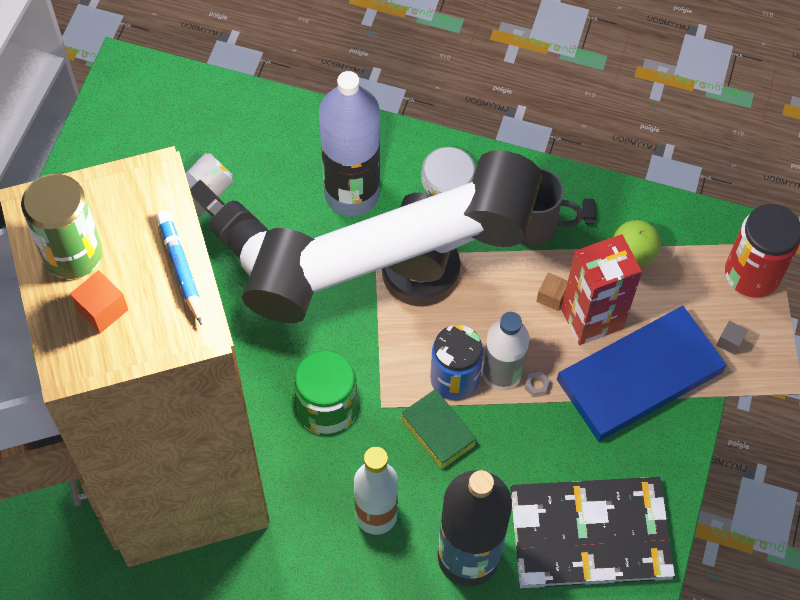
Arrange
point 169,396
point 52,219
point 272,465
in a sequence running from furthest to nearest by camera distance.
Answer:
point 272,465 > point 169,396 > point 52,219

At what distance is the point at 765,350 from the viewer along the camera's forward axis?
2.330m

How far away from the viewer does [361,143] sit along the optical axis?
88.27 inches

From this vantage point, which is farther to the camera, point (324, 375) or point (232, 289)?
point (232, 289)

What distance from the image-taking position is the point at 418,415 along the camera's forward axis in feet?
7.368

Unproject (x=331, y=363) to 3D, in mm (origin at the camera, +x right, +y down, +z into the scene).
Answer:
(-97, 90, 2186)

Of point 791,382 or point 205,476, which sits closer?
point 205,476

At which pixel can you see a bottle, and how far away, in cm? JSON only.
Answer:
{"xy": [376, 493], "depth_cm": 206.2}

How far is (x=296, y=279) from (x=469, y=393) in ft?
1.147

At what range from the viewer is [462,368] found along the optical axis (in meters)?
2.187

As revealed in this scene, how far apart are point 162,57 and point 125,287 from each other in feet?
3.115

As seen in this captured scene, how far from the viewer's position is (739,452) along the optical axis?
3.049 metres

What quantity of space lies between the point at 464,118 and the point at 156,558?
150.8 centimetres

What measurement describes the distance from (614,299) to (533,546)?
0.370 metres

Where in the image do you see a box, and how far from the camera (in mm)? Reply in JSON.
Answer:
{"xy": [600, 289], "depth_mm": 2170}

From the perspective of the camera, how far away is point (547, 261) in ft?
7.852

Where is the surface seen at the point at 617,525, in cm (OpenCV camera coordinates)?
(30.8, 31.9, 219.2)

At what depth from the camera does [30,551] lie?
2.183 m

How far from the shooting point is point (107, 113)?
2.508 m
